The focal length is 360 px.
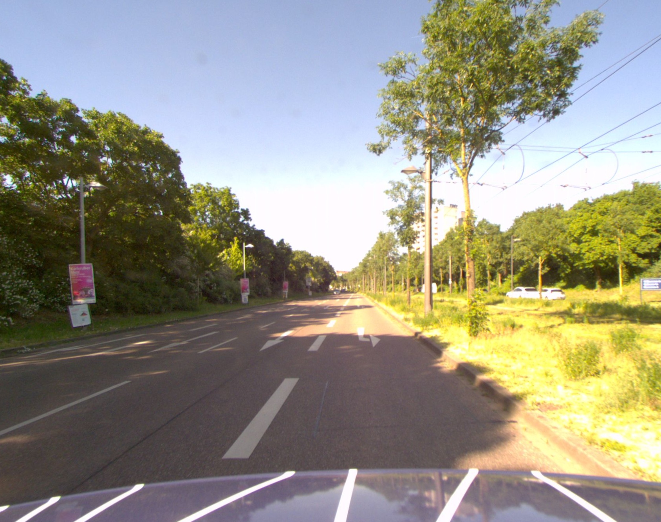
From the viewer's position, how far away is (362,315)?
21.4m

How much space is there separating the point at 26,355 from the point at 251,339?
6.60 meters

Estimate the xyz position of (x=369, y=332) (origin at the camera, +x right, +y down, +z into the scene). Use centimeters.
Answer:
(152, 276, 1341)

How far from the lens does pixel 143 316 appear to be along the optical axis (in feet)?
73.5

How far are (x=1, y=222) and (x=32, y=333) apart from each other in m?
6.51

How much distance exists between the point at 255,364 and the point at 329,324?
9.02m

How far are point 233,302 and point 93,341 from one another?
23.3 meters

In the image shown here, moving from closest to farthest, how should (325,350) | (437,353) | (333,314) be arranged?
(437,353) < (325,350) < (333,314)

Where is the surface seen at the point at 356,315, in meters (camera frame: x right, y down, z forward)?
(1.63, 3.38, 21.42)

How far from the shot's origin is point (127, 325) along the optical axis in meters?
17.6

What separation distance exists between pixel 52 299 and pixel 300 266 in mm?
50998

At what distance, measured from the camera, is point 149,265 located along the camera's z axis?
1107 inches

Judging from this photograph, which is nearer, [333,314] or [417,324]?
[417,324]

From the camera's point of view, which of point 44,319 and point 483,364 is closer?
point 483,364

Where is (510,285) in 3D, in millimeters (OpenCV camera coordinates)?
(31064, 4299, 59192)

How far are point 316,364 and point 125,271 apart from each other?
2227 centimetres

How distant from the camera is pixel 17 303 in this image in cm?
1517

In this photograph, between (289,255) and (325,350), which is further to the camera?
(289,255)

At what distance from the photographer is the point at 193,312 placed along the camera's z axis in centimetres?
2636

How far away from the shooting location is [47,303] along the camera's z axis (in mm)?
17173

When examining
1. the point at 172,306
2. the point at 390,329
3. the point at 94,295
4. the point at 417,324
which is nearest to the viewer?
the point at 417,324

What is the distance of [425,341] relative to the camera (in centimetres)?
982

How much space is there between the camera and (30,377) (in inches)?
311
